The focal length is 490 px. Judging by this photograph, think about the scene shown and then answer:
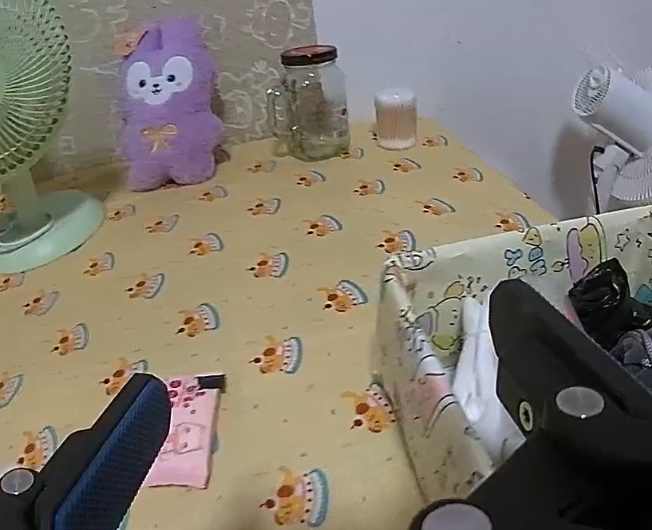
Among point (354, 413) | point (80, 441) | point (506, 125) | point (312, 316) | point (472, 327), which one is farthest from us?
point (506, 125)

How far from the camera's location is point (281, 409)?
1.004ft

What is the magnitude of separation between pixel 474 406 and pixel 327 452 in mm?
107

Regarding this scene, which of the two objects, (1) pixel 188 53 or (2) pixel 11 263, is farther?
(1) pixel 188 53

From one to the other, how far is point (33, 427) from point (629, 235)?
0.433 metres

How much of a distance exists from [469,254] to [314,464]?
0.148m

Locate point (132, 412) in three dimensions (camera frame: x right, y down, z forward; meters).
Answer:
(-0.042, 0.032, 0.097)

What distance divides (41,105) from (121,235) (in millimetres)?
172

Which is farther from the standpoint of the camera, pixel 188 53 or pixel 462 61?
pixel 462 61

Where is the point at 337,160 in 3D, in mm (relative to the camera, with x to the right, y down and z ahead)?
(15, -134, 626)

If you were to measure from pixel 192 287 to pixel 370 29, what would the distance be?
47.3 centimetres

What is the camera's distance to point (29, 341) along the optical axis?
0.380 metres

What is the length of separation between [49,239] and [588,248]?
0.531 m

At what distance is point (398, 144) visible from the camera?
0.642 metres

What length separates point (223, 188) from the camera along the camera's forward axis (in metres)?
0.589

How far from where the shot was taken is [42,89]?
40.6 centimetres

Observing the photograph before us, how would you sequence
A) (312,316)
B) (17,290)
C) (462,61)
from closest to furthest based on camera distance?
(312,316)
(17,290)
(462,61)

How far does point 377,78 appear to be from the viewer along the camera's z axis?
2.332 feet

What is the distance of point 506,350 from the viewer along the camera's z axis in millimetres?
86

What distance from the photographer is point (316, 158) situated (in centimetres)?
63.4

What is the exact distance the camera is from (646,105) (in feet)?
2.024

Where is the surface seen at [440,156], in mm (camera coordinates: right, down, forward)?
(144, -138, 604)

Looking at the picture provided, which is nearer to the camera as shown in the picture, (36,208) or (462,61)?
(36,208)
